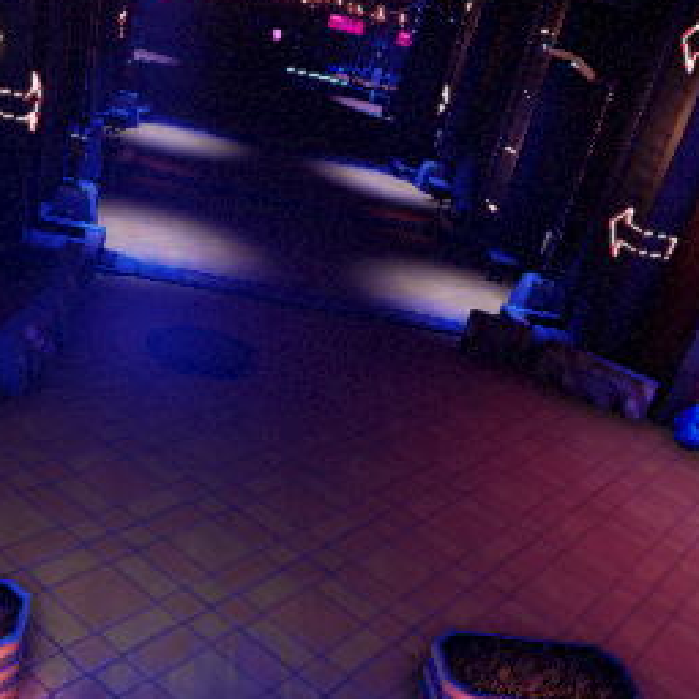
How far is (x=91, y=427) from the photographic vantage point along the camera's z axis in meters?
13.0

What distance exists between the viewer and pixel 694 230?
19170mm

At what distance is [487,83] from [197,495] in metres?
26.2

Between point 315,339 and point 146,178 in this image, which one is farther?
point 146,178

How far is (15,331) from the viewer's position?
13.3 m

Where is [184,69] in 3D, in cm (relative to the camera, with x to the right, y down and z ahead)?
(-889, -1443, 4919)

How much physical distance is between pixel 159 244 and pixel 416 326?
652cm

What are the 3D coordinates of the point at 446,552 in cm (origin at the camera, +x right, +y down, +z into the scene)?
(137, 294, 1215)

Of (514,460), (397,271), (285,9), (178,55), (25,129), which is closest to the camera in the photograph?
(514,460)

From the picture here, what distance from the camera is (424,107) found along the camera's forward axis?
43.7 metres

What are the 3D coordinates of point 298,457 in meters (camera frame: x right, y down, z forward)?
(-0.81, 1.77, 13.66)

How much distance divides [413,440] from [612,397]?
5581mm

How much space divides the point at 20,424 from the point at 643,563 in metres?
9.58

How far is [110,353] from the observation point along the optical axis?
15.4 meters

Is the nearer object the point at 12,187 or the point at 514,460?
the point at 514,460

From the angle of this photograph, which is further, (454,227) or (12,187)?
(454,227)

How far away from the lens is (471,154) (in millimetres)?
34694

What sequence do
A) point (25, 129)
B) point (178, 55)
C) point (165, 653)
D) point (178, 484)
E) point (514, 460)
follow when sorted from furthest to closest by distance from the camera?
point (178, 55) → point (25, 129) → point (514, 460) → point (178, 484) → point (165, 653)

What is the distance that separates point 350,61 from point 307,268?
47.5 meters

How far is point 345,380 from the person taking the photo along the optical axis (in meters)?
16.8

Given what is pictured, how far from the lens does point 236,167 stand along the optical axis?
31020 mm

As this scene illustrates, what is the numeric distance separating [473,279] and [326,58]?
44.7 meters

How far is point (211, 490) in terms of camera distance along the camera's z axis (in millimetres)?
12175
